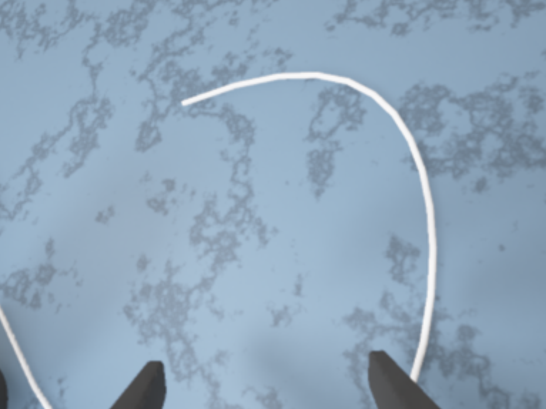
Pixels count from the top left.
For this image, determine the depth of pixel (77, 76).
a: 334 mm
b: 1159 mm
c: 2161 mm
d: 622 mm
a: 334 mm
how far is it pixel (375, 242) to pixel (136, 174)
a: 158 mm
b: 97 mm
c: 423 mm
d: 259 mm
a: 158 mm
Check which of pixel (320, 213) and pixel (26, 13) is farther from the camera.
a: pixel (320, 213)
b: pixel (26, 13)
b: pixel (26, 13)
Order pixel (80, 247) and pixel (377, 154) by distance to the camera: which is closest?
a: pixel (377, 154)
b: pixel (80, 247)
a: pixel (377, 154)
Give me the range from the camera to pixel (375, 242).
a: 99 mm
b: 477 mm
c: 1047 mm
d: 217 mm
d: 217 mm
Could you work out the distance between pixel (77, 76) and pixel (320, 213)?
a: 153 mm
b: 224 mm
b: 224 mm
